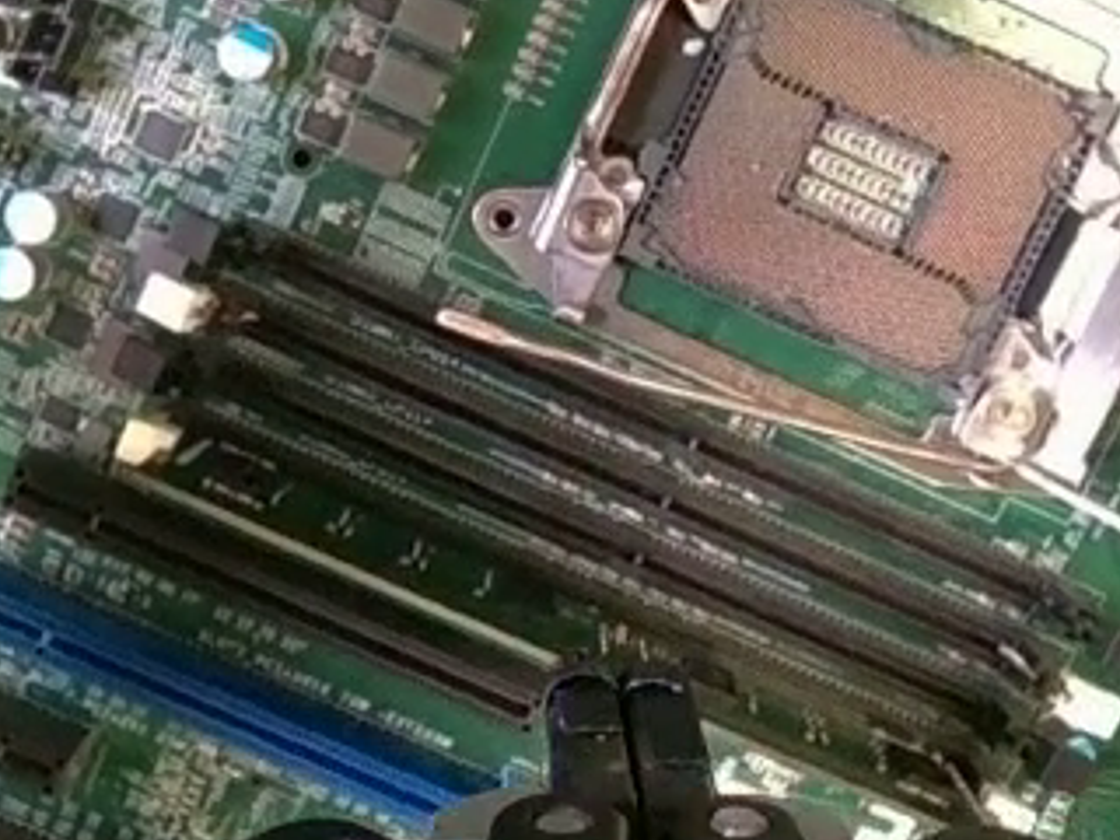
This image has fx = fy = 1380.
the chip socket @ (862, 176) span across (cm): 5.9
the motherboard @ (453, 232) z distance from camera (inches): 8.4
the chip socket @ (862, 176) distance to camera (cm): 21.0
